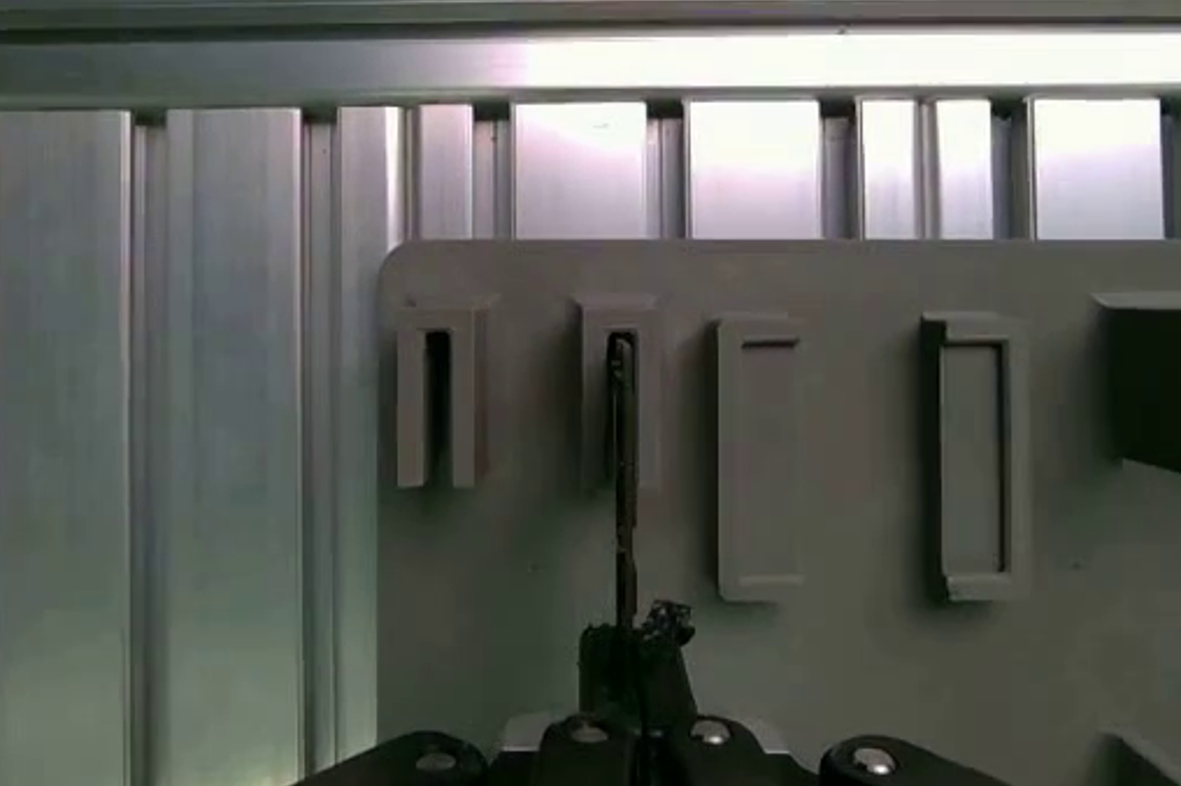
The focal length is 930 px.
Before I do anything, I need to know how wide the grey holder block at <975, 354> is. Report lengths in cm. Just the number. 2.0
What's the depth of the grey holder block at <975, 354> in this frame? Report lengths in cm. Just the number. 19.5
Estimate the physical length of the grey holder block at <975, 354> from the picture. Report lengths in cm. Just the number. 6.0
